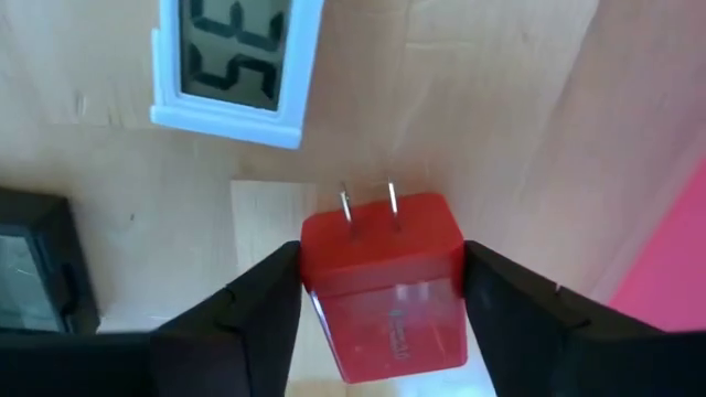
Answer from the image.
**Question:** For a two-finger grasp, how wide is the red plug adapter?
**Answer:** Best guess: 1.7 inches.

**Question:** If I'm looking through this camera, how far away is the digital display?
**Answer:** Looks like 3.1 inches.

**Question:** Quick one: depth of the black clock?
**Answer:** 4.2 inches.

**Question:** the depth at the red plug adapter?
**Answer:** I'd estimate 3.8 inches.

**Question:** dist the black clock seen at [39, 265] to the red plug adapter seen at [386, 280]?
**Answer:** Approximately 4.1 inches.

